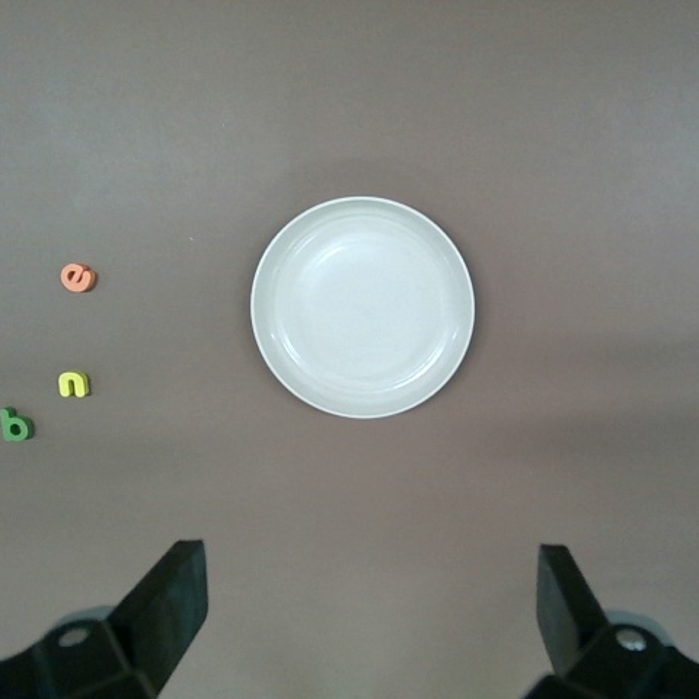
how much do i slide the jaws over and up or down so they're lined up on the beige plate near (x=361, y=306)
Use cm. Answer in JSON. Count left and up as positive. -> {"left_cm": 3.4, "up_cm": 5.9}
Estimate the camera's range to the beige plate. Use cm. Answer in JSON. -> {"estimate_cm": 52.1}
